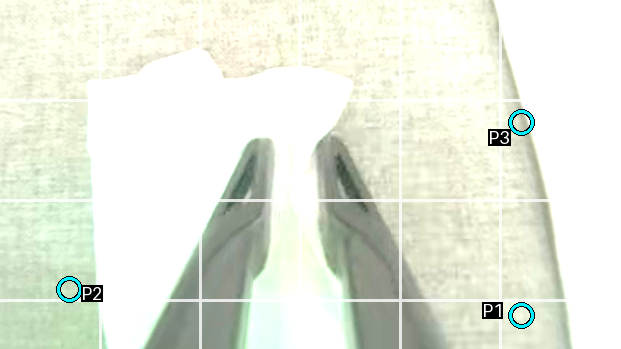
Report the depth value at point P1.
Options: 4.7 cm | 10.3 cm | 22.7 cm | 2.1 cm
10.3 cm
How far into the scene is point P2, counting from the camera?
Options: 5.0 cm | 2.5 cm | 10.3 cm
10.3 cm
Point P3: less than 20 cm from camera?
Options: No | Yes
Yes
